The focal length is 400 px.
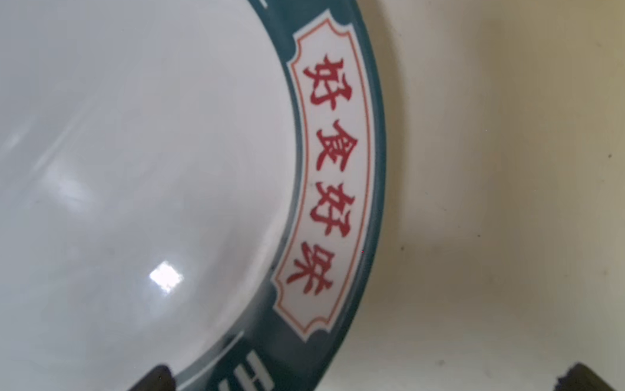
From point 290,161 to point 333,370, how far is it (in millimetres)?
59

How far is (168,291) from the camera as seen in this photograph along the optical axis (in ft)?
0.405

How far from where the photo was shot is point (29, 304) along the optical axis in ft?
0.412

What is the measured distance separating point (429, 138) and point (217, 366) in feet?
0.278

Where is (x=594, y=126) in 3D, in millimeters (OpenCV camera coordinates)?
(86, -20, 110)

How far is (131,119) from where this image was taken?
120mm

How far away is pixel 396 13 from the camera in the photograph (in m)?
0.112

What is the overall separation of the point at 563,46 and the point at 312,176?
0.276 feet

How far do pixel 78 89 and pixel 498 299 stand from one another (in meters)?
0.134

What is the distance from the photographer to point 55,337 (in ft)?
0.414

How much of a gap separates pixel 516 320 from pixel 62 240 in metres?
0.133

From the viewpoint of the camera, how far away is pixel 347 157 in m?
0.105

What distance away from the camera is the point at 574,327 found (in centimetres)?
11.5

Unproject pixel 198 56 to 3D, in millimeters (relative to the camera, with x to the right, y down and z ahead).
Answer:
(-32, -38, 116)

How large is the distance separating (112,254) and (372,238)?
74mm

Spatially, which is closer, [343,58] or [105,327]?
[343,58]

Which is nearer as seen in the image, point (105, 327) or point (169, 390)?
point (169, 390)

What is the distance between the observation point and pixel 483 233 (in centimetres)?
11.5

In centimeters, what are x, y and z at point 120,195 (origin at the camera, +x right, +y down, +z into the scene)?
(-5.3, -0.1, 12.2)

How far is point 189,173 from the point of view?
0.395 feet
